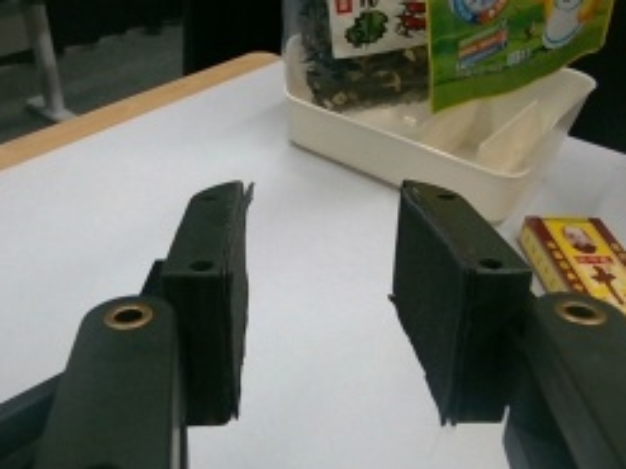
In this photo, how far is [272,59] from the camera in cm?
73.8

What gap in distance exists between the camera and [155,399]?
6.0 cm

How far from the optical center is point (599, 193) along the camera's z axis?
0.50 meters

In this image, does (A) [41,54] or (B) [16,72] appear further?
(B) [16,72]

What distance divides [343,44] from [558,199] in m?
0.23

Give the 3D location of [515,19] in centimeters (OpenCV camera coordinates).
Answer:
(14.5, -15.5, 40.6)

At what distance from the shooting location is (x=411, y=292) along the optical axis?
106mm

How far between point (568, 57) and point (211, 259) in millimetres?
447

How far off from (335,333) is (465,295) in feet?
0.86

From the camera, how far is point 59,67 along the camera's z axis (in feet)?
7.46

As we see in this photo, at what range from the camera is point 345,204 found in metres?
0.45

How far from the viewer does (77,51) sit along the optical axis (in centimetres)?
243.4

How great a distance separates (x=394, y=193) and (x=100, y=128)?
0.949 feet

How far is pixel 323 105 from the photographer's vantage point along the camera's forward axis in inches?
19.62

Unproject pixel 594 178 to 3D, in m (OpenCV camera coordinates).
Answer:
(0.262, -0.052, 0.526)

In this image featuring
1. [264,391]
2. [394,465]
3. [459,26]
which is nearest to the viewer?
[394,465]

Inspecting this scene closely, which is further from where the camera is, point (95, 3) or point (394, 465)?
point (95, 3)
